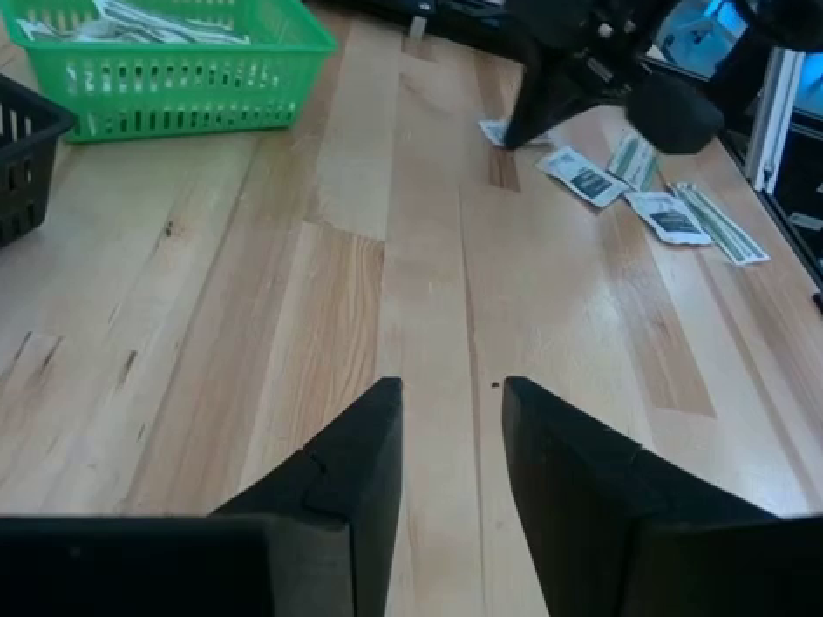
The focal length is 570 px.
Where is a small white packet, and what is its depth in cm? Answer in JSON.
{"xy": [565, 164], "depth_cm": 41.7}
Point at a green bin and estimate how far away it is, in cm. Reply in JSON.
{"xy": [143, 91], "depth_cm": 27.6}
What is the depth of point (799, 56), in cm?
48.6
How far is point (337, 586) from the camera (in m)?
0.05
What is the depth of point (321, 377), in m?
0.23
